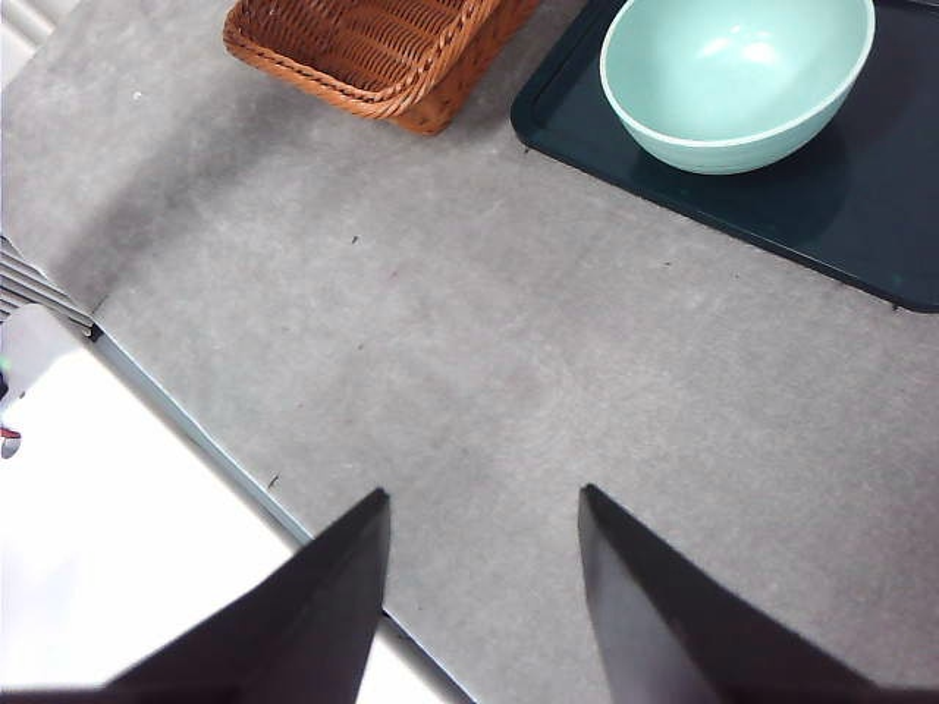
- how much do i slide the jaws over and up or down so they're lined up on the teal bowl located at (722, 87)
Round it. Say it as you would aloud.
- Thirteen centimetres right and seven centimetres up
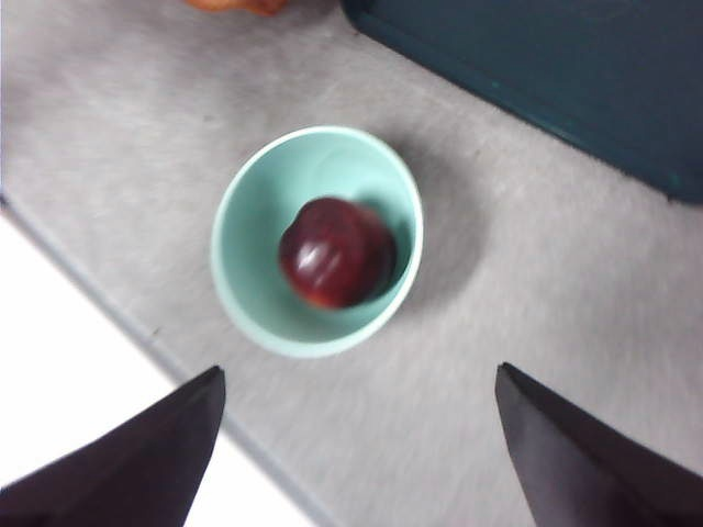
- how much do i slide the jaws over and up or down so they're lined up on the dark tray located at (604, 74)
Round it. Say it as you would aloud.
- Thirteen centimetres right and seven centimetres up
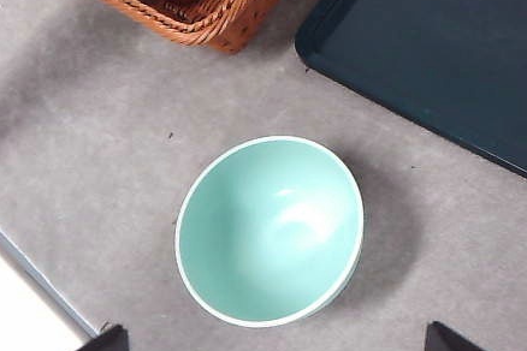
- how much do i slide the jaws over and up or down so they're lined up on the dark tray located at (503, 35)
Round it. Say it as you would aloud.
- Fifteen centimetres right and five centimetres up
